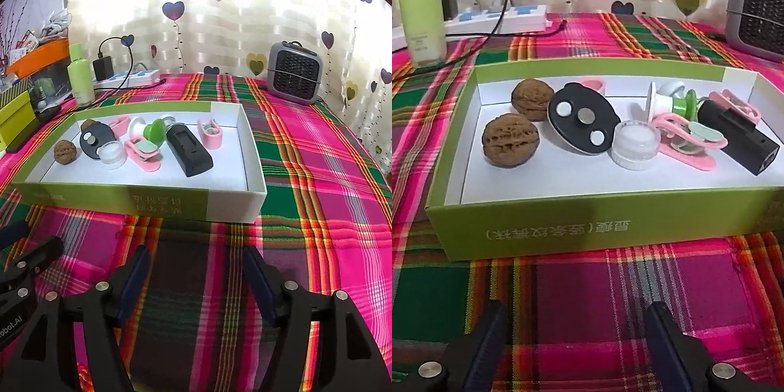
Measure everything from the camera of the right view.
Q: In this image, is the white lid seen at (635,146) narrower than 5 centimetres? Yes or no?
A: yes
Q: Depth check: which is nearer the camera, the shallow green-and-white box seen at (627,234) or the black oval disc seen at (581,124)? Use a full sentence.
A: Between the shallow green-and-white box seen at (627,234) and the black oval disc seen at (581,124), the one more in the foreground is the shallow green-and-white box.
